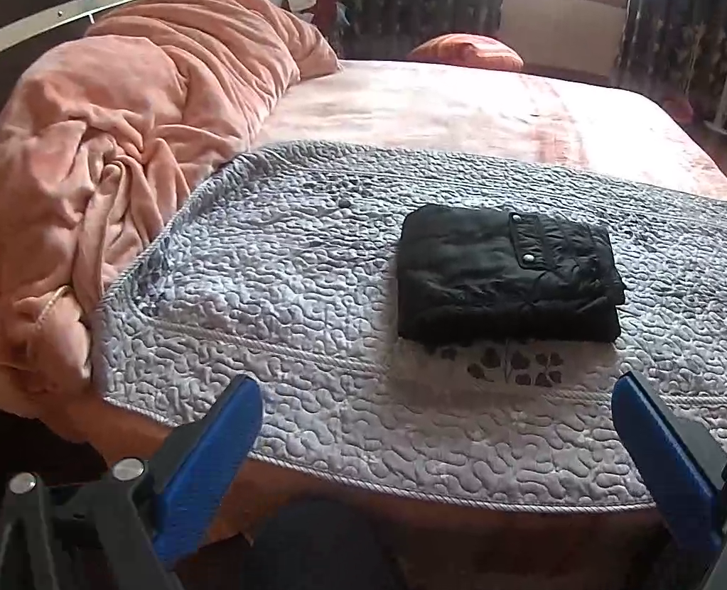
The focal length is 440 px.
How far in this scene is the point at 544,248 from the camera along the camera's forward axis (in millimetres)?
590

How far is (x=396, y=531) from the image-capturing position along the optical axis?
0.46 meters

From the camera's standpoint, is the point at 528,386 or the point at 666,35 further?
the point at 666,35

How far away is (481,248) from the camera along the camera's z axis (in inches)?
23.57

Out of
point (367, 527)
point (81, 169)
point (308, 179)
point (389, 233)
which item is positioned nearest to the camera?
point (367, 527)

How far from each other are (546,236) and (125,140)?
28.42 inches

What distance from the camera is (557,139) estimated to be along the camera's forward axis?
106.9 centimetres

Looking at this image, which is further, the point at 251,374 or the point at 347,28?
the point at 347,28

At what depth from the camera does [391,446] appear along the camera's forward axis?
0.49 metres

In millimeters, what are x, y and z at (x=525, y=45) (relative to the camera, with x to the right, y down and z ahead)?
(1209, -1940, 2813)

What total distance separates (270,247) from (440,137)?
1.917 feet

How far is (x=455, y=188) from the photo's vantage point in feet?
2.83

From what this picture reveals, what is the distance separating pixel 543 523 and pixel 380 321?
1.143ft

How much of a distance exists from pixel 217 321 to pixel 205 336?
0.03 meters

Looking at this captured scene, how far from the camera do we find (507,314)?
0.53 metres

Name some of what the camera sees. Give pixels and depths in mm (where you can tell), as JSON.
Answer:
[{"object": "crumpled pink duvet", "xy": [131, 150], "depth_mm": 667}, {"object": "black pants", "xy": [504, 273], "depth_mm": 556}, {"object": "grey quilted bedspread", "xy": [294, 279], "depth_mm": 678}, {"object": "dark headboard", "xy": [11, 8]}]

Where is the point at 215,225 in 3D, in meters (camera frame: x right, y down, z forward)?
(-0.281, -0.124, 0.783)

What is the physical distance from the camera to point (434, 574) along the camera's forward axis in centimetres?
49.5
